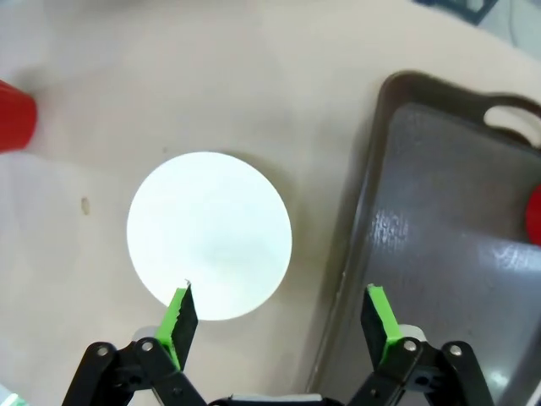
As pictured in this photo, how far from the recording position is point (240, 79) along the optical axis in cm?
23.0

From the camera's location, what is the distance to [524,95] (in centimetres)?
20.7

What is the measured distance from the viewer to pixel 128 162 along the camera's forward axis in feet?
0.805

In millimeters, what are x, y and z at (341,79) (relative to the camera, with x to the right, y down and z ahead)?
(53, -102, 224)

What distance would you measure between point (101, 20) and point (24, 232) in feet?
0.798

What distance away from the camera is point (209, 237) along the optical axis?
197 millimetres

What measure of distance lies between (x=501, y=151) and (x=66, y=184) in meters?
0.408

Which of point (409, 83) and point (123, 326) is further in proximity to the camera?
point (123, 326)

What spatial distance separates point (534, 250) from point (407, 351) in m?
0.254

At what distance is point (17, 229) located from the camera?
0.266m

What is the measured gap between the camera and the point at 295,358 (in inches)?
10.03

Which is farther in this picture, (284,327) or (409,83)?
(284,327)

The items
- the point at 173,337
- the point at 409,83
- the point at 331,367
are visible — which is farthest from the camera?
the point at 331,367

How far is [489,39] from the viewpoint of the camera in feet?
0.672

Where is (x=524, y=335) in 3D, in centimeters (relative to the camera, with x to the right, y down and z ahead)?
(27.1, 13.6, 23.2)

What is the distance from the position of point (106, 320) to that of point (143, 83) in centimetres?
23.2

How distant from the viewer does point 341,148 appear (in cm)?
23.0

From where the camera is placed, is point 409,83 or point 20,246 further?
point 20,246

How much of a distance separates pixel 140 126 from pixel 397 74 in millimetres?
210

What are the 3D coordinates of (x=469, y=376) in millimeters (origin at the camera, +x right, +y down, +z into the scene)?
(58, 49, 68)

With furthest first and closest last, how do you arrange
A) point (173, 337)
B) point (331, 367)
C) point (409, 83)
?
1. point (331, 367)
2. point (409, 83)
3. point (173, 337)

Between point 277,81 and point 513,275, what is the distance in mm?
280

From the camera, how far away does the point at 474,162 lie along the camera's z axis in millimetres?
220
